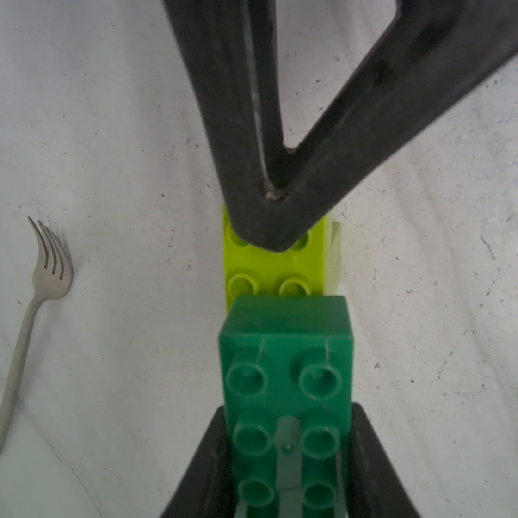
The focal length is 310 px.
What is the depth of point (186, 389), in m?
0.193
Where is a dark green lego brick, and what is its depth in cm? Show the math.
Position in the image: (287, 339)
Edge pixels: (225, 406), (350, 406)
Apparent size = 350 - 225 = 125 px
Actual size ≈ 2.8 cm
Depth = focal length × actual size / apparent size = 310 × 2.8 / 125 = 6.9 cm
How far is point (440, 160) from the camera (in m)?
0.143
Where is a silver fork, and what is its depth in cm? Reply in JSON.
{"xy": [52, 280], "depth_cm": 19.5}
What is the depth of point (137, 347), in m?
0.194
